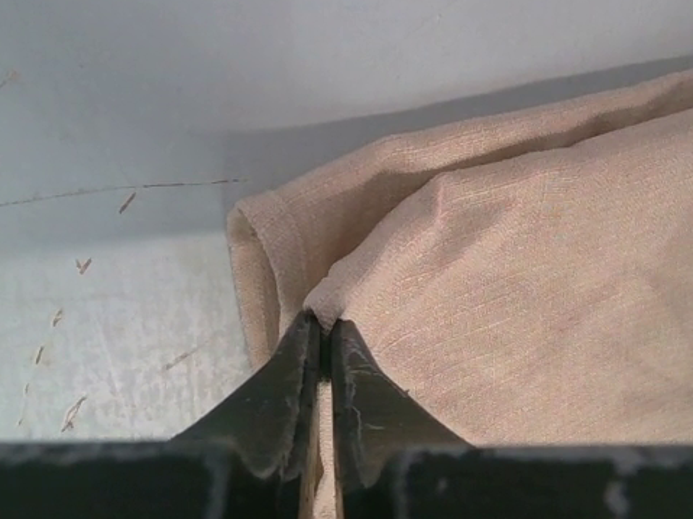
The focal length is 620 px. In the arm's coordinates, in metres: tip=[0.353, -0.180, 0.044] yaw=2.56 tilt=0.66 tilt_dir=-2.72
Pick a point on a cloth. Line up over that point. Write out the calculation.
Cloth: at (567, 252)
Where the gripper would land: (299, 302)
Offset right in the image ≈ 0.093 m
Offset up in the image ≈ 0.001 m
Image right, in the arm's axes = (cos(yaw), sin(yaw)) = (cos(2.56), sin(2.56)) = (-0.836, 0.549)
Image up, in the arm's axes = (-sin(yaw), cos(yaw)) = (-0.549, -0.836)
Move = offset right × image right + offset up × image up = 0.093 × (-0.836, 0.549) + 0.001 × (-0.549, -0.836) = (-0.078, 0.050) m
Target = tip + move = (0.353, -0.180) + (-0.078, 0.050) = (0.275, -0.130) m
Distance to move = √((-0.078)² + 0.050²) = 0.093 m
Lined up before moving (within 0.02 m)? 0.093 ≥ 0.02, so no
